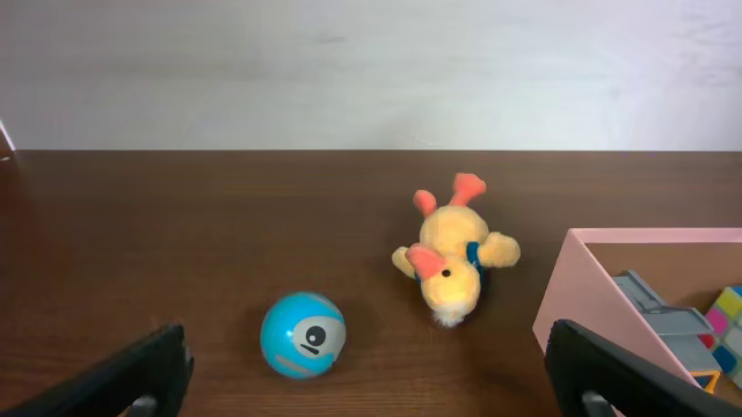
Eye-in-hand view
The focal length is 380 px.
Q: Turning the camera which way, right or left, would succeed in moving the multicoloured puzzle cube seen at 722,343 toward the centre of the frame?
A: Right.
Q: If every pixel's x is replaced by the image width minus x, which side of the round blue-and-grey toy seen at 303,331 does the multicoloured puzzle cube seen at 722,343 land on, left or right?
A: Left.
